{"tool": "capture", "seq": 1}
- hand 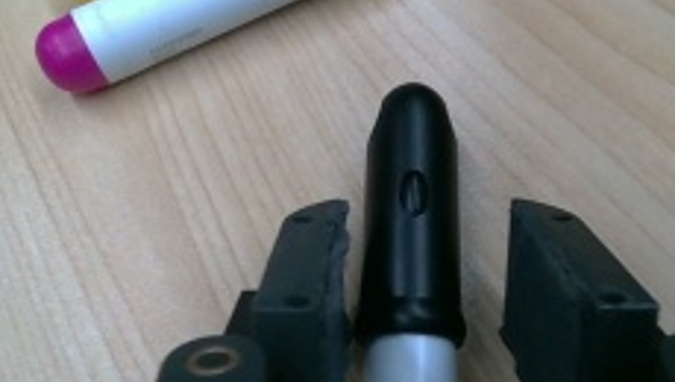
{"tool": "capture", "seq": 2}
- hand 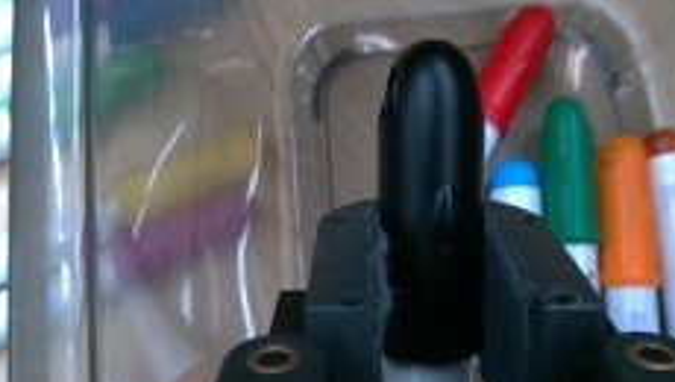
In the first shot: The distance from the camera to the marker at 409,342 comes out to 81 mm.
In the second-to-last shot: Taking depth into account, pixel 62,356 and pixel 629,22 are 130 mm apart.
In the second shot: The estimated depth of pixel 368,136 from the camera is 213 mm.
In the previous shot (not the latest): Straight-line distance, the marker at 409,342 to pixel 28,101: 96 mm.
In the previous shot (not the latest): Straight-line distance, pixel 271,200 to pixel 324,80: 29 mm.
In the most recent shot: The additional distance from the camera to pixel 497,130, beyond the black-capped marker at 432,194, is 101 mm.
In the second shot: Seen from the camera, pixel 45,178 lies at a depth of 79 mm.
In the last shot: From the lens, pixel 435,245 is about 94 mm away.
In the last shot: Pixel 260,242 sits 207 mm from the camera.
